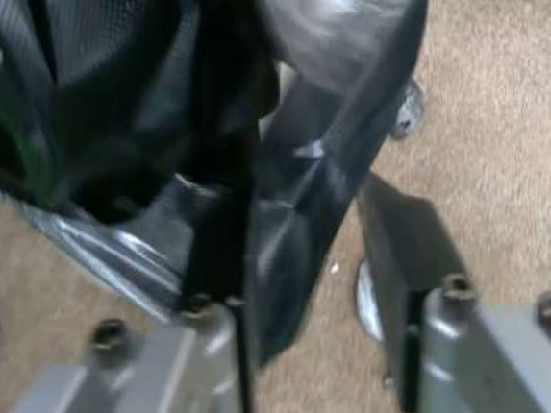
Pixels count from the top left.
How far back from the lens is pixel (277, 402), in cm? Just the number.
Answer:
34.7
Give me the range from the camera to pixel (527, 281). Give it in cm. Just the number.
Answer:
38.3
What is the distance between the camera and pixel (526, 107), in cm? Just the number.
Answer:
43.1
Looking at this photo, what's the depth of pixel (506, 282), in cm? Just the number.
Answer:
38.1
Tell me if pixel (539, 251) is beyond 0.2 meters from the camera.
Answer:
Yes
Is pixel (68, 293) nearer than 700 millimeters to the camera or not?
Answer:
Yes
